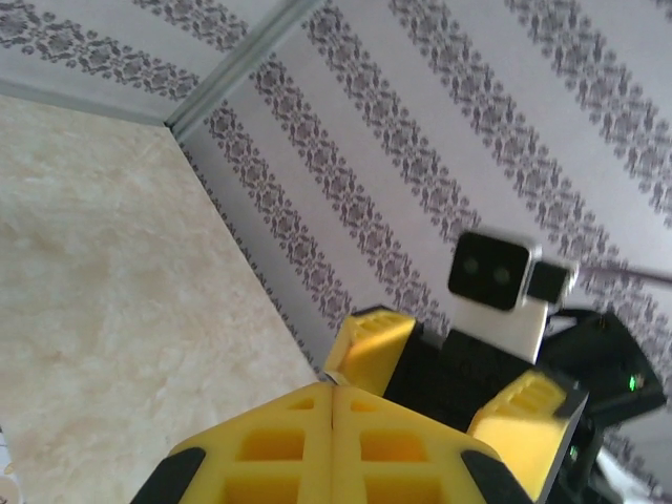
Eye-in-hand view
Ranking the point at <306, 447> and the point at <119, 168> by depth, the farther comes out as the point at <119, 168>.
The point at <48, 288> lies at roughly 42.9 cm from the camera.
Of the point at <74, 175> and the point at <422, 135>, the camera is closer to the point at <74, 175>.
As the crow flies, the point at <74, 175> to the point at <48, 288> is 17.9 cm.
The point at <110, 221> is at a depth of 54.7 cm.
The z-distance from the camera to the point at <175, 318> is 54.4 cm.
